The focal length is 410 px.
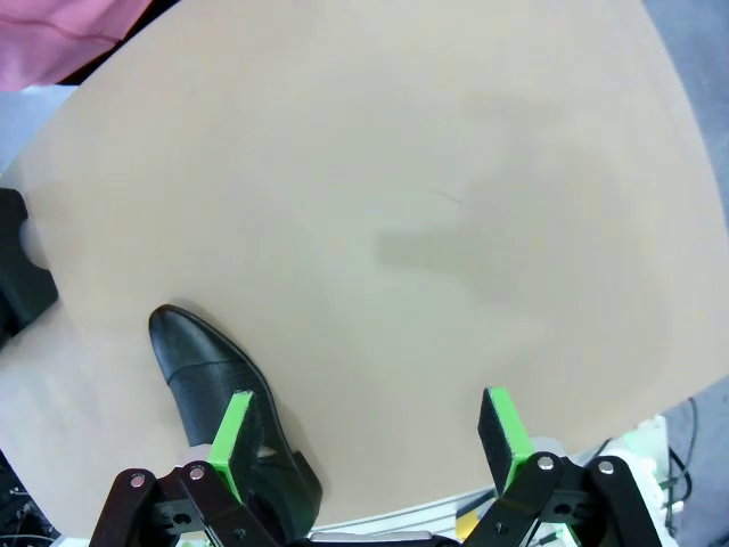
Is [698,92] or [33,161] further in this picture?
[698,92]

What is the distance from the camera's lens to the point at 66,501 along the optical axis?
1.786 ft

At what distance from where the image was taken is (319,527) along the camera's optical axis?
0.44m

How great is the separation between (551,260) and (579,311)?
0.06 meters

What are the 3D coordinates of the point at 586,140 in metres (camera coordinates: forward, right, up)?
(0.303, 0.189, 0.121)

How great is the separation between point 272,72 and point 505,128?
0.21 m

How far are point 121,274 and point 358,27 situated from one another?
1.149 ft

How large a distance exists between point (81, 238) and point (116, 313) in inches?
3.94

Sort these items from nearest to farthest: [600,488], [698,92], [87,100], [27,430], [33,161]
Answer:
[600,488] < [87,100] < [33,161] < [27,430] < [698,92]

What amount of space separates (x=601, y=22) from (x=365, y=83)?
0.744 feet

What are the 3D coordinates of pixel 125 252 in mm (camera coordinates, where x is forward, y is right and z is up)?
(397, -259, 33)

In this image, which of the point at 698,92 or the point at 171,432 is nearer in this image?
the point at 171,432

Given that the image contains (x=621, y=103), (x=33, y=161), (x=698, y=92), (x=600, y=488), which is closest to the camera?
(x=600, y=488)

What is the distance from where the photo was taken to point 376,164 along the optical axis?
1.107 ft

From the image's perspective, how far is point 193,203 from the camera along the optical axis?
37.1 centimetres

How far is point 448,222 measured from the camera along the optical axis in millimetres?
339

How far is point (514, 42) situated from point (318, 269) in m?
0.27

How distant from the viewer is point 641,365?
13.22 inches

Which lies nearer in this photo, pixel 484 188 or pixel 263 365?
pixel 484 188

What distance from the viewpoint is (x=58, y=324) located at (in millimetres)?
440

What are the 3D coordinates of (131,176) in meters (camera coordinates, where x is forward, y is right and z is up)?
(0.376, -0.244, 0.112)

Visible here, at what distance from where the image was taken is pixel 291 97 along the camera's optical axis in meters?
0.34

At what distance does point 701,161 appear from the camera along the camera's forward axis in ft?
0.93
